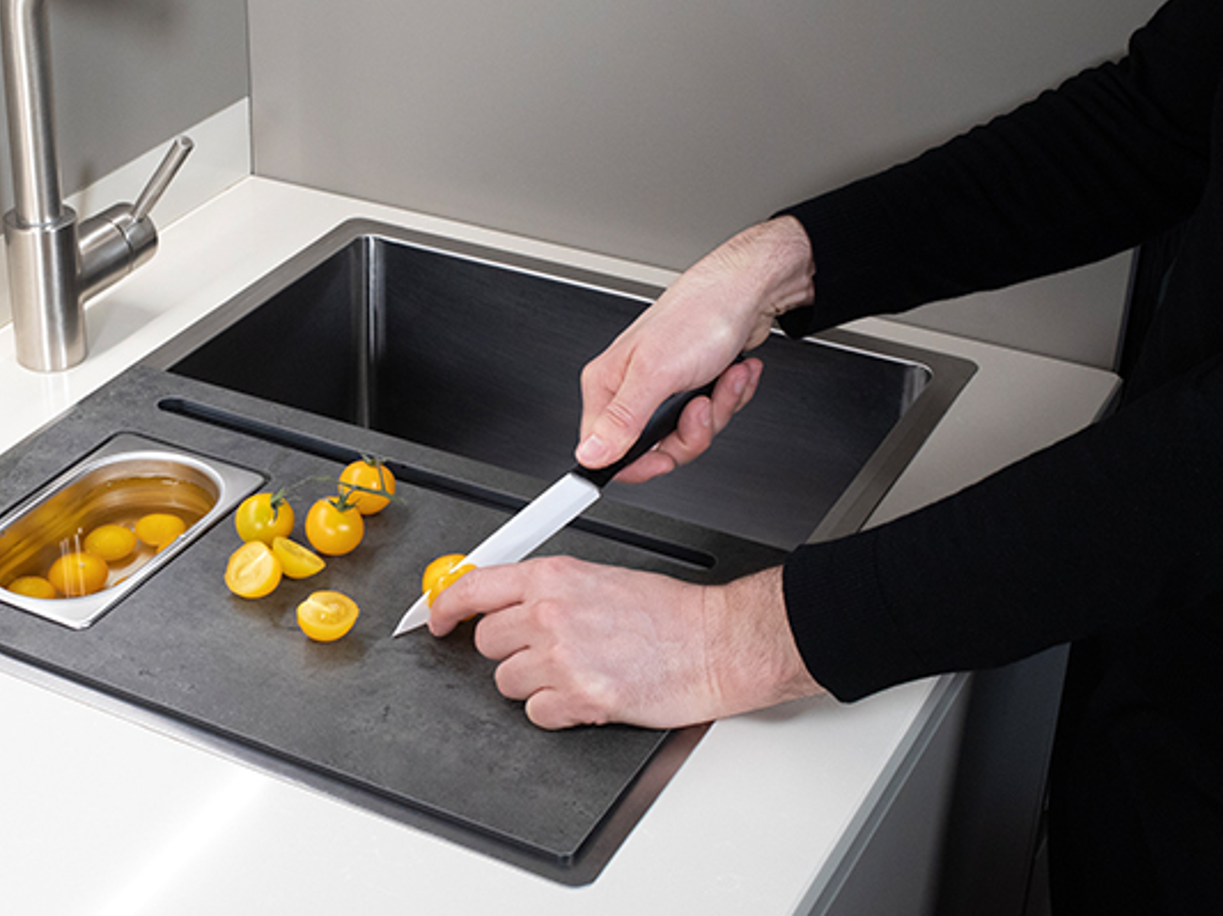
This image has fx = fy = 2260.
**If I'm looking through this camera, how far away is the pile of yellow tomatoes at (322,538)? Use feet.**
That's 3.7 feet.

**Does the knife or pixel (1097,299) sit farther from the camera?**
Pixel (1097,299).

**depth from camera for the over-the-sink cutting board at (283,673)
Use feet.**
Maybe 3.4 feet.

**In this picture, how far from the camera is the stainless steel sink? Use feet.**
It's 4.8 feet away.

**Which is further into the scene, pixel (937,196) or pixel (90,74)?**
I'd go with pixel (90,74).

